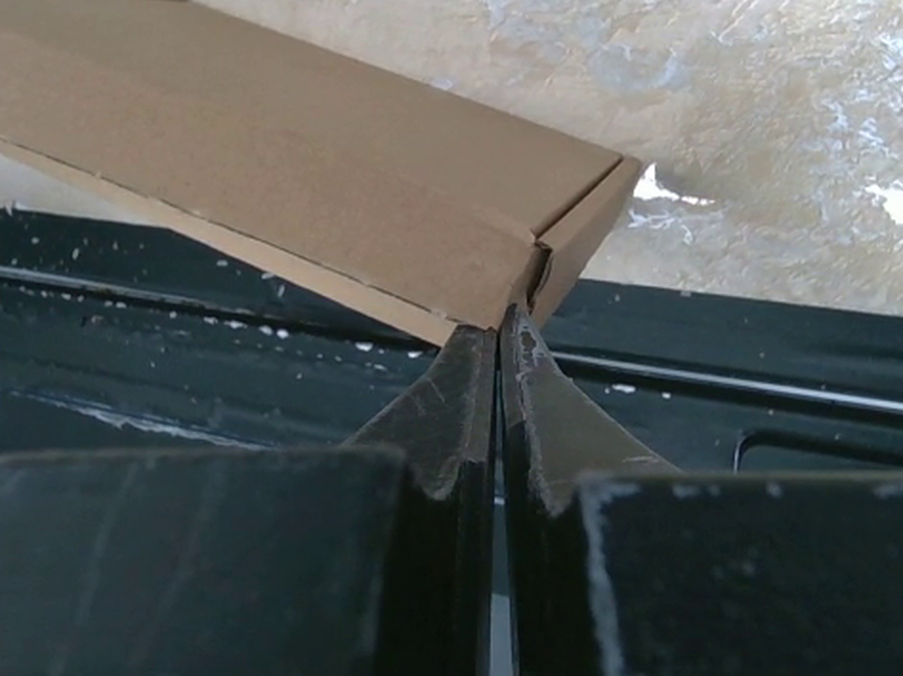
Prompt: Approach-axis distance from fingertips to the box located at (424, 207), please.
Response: 2.6 centimetres

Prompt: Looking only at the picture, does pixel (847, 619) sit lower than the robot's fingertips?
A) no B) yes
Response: B

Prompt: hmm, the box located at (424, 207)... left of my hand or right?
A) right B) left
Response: B

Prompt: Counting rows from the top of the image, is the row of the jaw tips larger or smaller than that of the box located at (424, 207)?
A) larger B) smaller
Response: A

